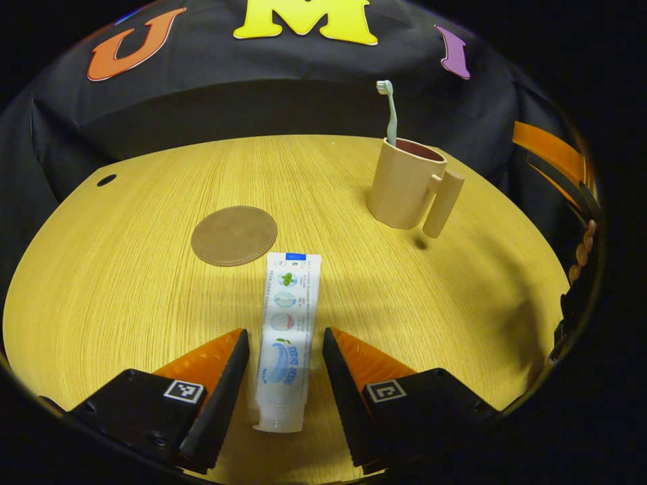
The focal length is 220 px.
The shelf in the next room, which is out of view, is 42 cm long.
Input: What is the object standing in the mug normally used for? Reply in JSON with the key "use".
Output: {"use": "brushing teeth"}
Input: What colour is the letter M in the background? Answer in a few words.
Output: Bright yellow
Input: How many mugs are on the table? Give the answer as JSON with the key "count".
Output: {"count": 1}
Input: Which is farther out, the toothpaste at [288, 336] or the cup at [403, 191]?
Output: cup
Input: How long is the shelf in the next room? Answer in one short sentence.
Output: The shelf in the next room is 42 cm long.
